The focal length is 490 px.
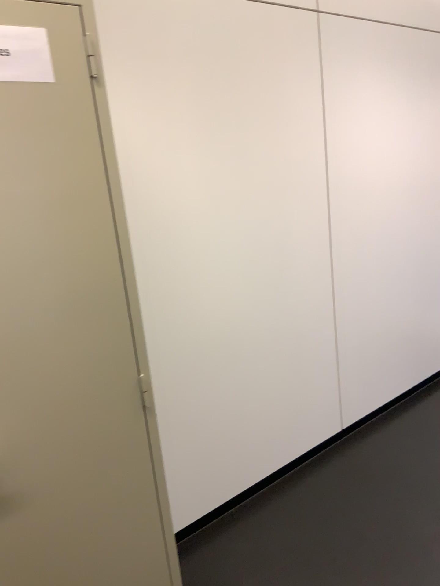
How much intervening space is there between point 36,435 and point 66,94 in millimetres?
753

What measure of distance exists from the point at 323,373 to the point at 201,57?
160 centimetres

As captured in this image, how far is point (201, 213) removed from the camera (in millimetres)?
1937

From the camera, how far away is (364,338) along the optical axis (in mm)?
2721

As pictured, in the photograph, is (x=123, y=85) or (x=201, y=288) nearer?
(x=123, y=85)

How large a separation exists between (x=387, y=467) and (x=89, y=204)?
2.00 metres

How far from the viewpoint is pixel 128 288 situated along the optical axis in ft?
3.93

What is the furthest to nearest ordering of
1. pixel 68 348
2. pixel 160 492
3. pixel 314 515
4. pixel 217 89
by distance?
pixel 314 515 > pixel 217 89 > pixel 160 492 > pixel 68 348

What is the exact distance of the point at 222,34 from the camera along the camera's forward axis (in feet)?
6.23

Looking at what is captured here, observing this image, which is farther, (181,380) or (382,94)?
(382,94)

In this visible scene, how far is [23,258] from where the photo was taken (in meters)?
1.03

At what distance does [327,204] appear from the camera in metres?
2.40

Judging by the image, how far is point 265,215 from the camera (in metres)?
2.16

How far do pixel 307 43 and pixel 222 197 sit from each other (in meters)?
0.84

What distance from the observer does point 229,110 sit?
6.46 ft

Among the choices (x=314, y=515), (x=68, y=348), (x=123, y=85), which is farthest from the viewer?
(x=314, y=515)

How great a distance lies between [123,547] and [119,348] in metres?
0.54

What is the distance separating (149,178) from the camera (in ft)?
5.77

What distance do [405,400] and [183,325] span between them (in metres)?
1.79

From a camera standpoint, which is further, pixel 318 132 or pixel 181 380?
pixel 318 132

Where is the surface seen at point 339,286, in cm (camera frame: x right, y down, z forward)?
(62, 0, 253)

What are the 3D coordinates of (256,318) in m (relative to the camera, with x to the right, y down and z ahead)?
(0.17, 0.14, 2.19)

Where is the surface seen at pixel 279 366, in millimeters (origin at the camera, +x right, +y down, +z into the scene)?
(286, 377, 2314)
